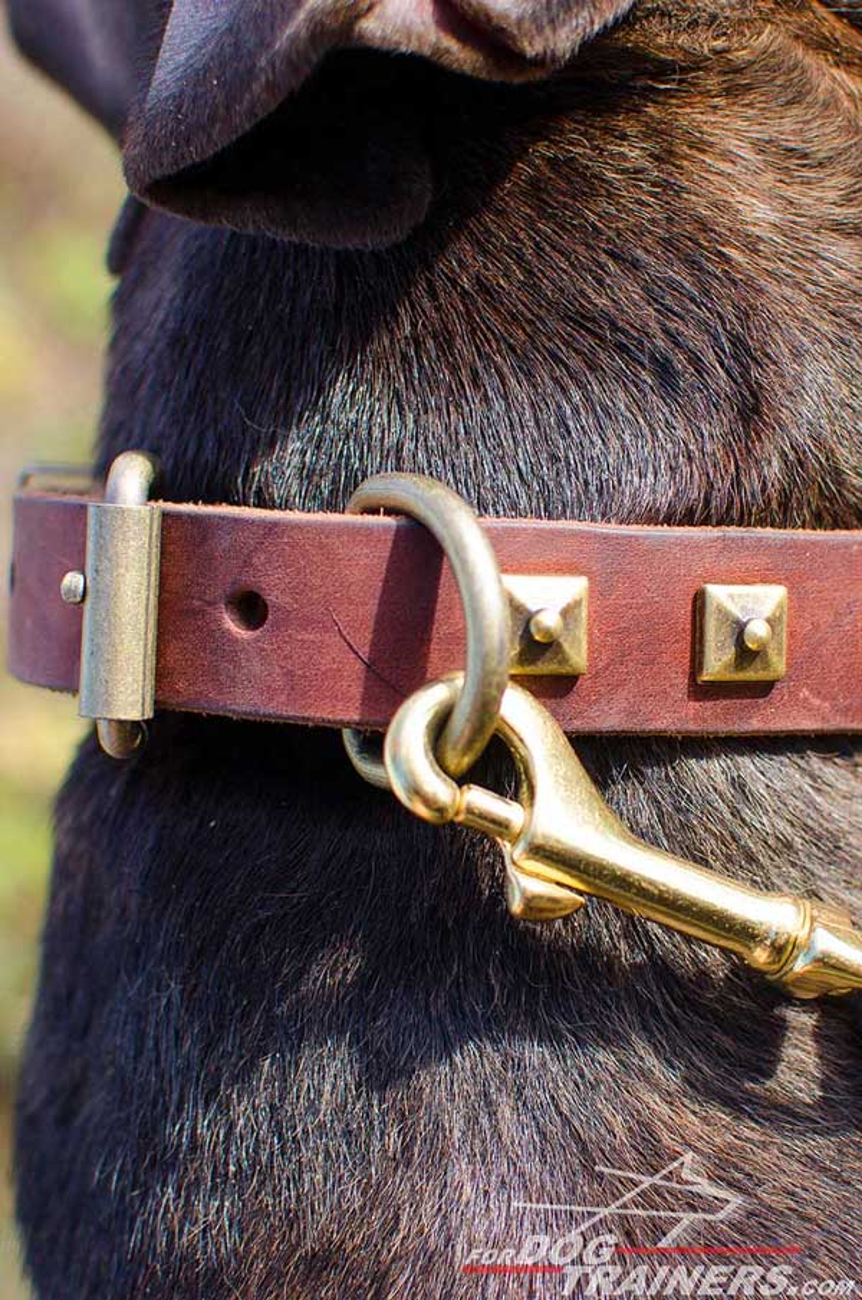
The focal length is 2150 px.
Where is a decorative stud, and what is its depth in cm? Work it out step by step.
Pixel: (548, 624)
Opposite edges: (540, 575), (555, 674)
Size in the image = √((555 - 540)² + (674 - 575)²) = 100 px
Real size ≈ 1.5 cm
Distance = focal length × real size / size in the image = 2150 × 1.5 / 100 = 32.2 cm
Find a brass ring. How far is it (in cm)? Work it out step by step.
Pixel: (474, 604)
Opposite edges: (420, 474), (486, 744)
Size in the image = √((486 - 420)² + (744 - 474)²) = 278 px
Real size ≈ 3.9 cm
Distance = focal length × real size / size in the image = 2150 × 3.9 / 278 = 30.2 cm
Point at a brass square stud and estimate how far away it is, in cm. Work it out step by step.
Pixel: (742, 634)
Opposite edges: (734, 681), (750, 586)
Size in the image = √((750 - 734)² + (681 - 586)²) = 96 px
Real size ≈ 1.4 cm
Distance = focal length × real size / size in the image = 2150 × 1.4 / 96 = 31.4 cm
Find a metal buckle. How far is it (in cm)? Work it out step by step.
Pixel: (118, 604)
Opposite edges: (112, 756), (127, 451)
Size in the image = √((127 - 112)² + (756 - 451)²) = 305 px
Real size ≈ 4.6 cm
Distance = focal length × real size / size in the image = 2150 × 4.6 / 305 = 32.4 cm
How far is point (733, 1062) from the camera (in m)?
0.332
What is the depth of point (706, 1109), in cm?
33.0
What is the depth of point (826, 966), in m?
0.317
